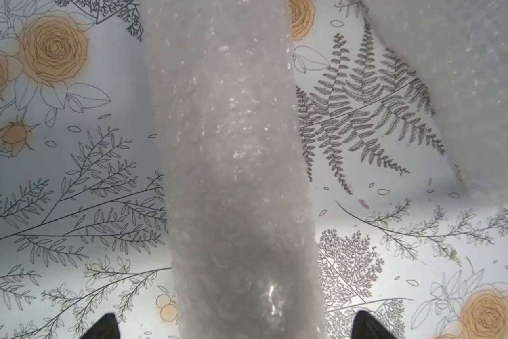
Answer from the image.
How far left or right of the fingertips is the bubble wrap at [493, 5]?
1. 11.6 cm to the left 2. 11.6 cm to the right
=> 2
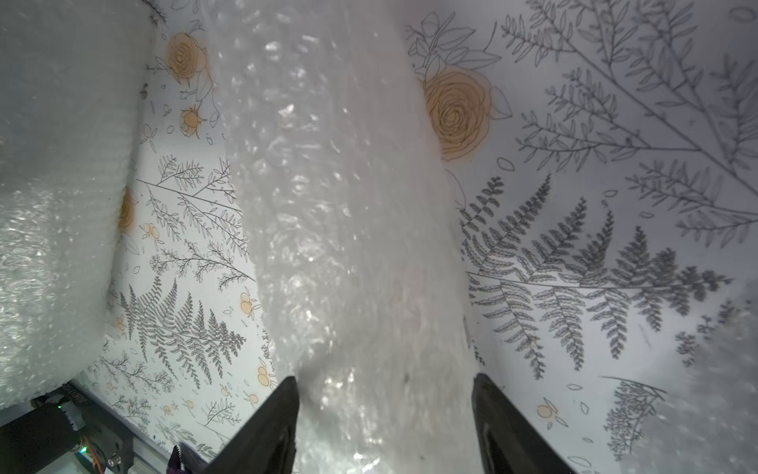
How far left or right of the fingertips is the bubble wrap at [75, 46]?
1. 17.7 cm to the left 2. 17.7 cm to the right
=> 1
